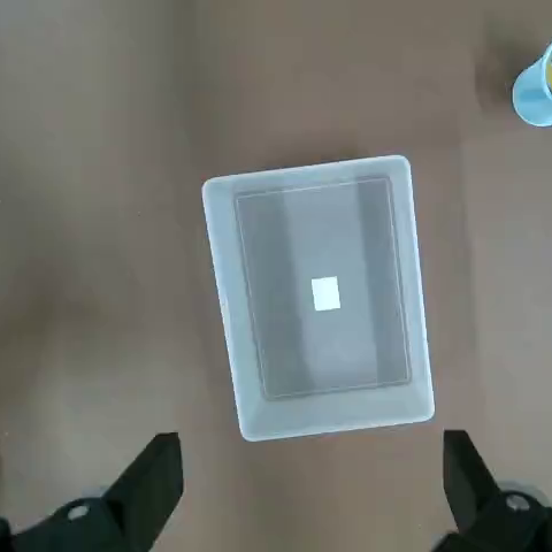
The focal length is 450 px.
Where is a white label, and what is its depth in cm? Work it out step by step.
Pixel: (324, 288)
Endpoints: (323, 277), (327, 309)
Apparent size = sqrt((327 - 323)^2 + (309 - 277)^2) = 32 px
Real size: about 4.6 cm
Depth = focal length * real size / apparent size = 450 * 4.6 / 32 = 64.7 cm
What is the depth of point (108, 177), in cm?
60.7
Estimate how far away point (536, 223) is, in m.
0.612
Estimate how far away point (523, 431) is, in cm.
64.9
